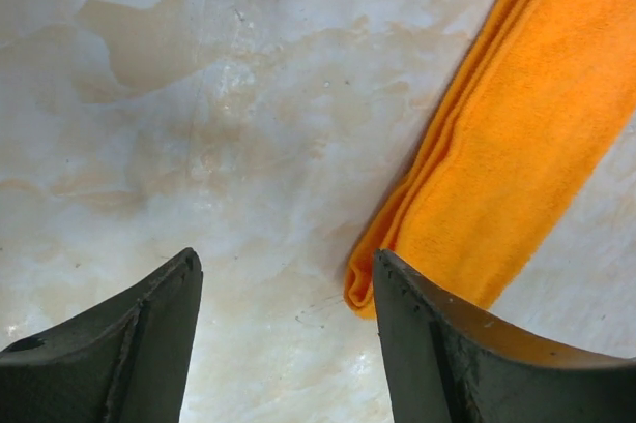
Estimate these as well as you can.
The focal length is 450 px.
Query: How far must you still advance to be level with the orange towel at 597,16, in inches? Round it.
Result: 5 in
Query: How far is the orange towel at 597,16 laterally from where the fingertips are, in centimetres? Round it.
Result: 15 cm right
